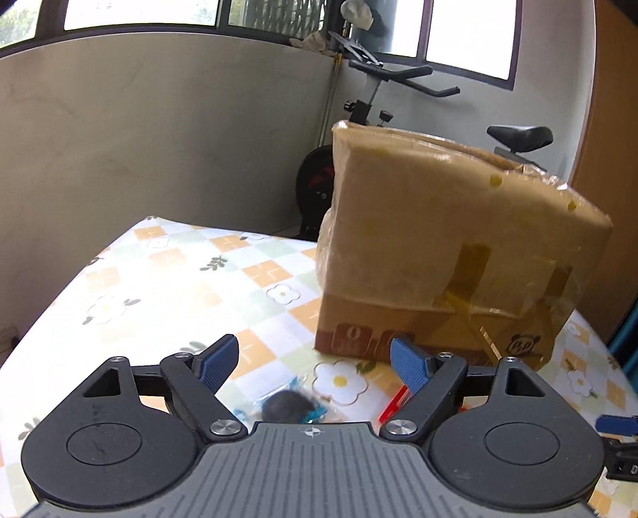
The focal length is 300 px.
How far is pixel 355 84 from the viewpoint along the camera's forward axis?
1311 millimetres

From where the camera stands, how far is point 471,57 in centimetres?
101.9

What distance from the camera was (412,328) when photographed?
0.275 metres

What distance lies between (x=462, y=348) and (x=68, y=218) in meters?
1.116

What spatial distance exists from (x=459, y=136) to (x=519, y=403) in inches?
52.65

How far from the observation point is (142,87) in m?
0.740

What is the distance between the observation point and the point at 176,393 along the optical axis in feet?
0.244

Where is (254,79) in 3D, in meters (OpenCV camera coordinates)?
(-0.250, -0.798, 1.058)

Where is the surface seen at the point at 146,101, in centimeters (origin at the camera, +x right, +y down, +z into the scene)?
(-56.9, -57.1, 78.2)

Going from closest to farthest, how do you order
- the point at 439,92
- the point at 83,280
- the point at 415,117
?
the point at 83,280 < the point at 439,92 < the point at 415,117

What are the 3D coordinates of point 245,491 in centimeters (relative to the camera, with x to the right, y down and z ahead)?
(-1.2, 4.0, 4.1)

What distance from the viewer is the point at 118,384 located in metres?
0.078

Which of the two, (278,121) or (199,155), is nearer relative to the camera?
(199,155)

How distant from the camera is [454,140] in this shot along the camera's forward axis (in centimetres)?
112.2

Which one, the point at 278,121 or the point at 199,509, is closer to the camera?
the point at 199,509

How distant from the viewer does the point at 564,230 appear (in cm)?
19.4

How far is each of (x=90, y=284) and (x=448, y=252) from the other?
0.452 m

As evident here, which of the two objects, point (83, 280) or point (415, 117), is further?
point (415, 117)

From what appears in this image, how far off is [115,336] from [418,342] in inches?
13.17

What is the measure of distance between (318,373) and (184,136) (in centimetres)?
102.6

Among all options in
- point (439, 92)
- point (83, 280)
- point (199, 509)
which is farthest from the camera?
point (439, 92)

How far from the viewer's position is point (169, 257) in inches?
16.93

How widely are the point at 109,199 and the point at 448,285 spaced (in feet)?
3.474
